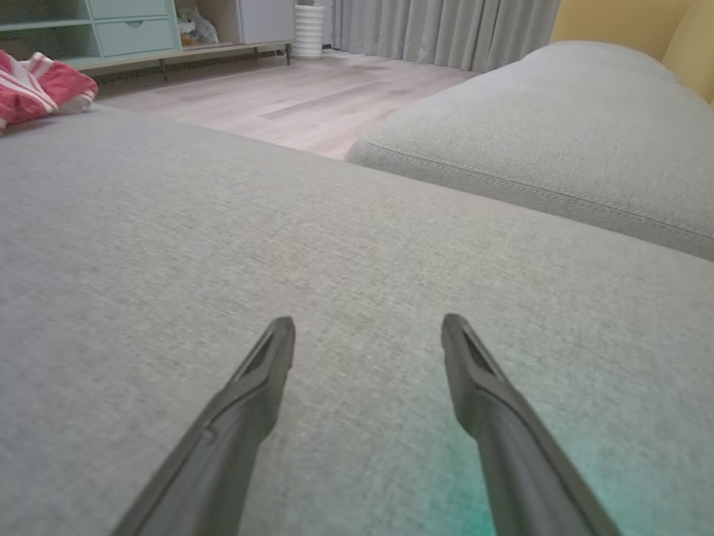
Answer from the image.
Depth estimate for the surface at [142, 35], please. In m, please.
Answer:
1.899 m
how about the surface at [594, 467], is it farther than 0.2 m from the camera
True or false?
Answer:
False
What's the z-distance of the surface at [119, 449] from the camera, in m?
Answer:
0.090 m
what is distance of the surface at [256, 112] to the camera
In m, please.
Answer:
1.798 m
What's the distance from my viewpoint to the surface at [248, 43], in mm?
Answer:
2480 mm
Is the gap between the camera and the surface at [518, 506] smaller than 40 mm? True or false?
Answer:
False
